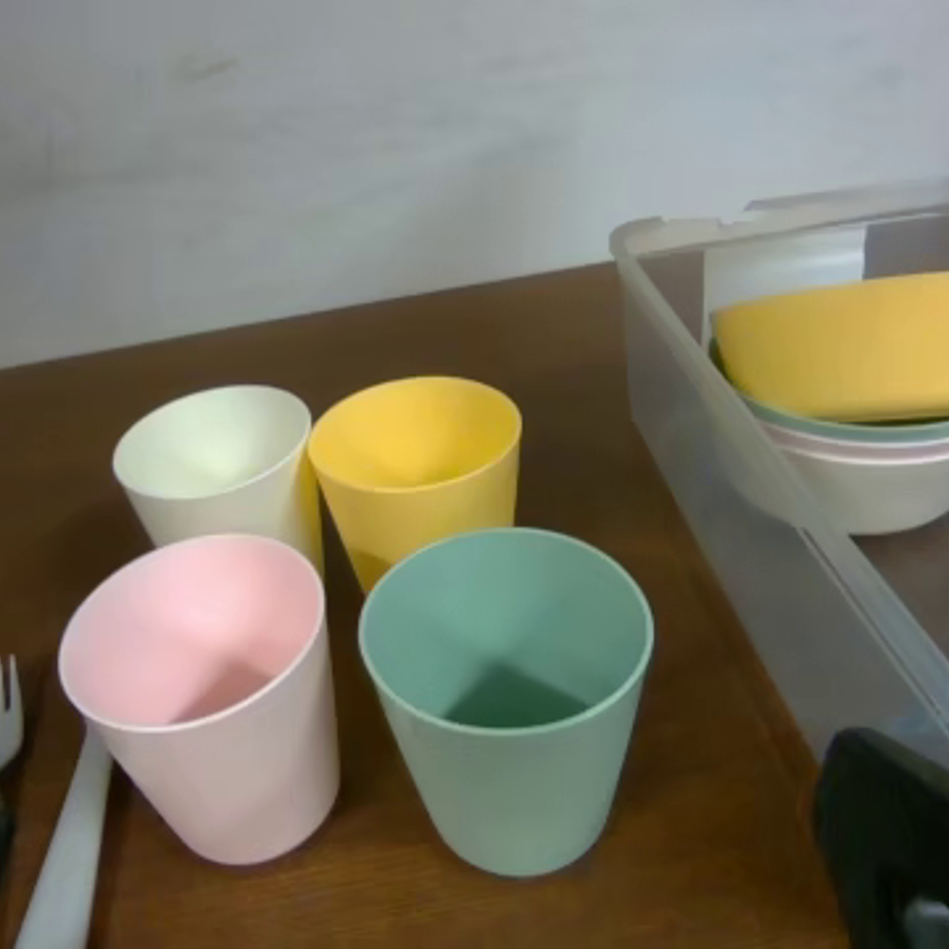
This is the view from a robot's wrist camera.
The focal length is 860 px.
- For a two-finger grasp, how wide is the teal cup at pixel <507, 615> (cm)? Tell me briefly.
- Close to 7.1 centimetres.
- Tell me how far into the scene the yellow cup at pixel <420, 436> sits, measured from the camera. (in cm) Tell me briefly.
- Estimated at 34.6 centimetres.
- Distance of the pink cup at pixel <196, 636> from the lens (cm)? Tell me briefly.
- Somewhere near 28.3 centimetres.
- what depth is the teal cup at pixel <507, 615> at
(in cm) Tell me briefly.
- Estimated at 26.8 centimetres.
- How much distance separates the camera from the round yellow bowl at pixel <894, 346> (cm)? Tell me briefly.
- Maybe 30.1 centimetres.
